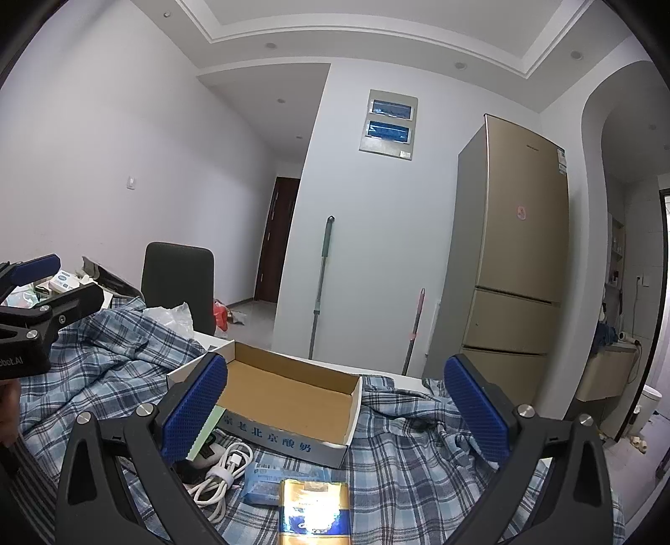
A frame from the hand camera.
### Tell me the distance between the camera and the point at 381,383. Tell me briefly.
Close to 474 millimetres.

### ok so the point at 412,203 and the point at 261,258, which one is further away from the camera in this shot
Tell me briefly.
The point at 261,258.

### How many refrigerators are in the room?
There is one refrigerator.

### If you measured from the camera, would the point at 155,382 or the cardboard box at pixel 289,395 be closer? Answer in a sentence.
It looks like the point at 155,382 is nearer.

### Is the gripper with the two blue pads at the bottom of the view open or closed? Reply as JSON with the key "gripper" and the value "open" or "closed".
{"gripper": "open"}

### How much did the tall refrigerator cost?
The photo can't show what the refrigerator cost, so I can't tell.

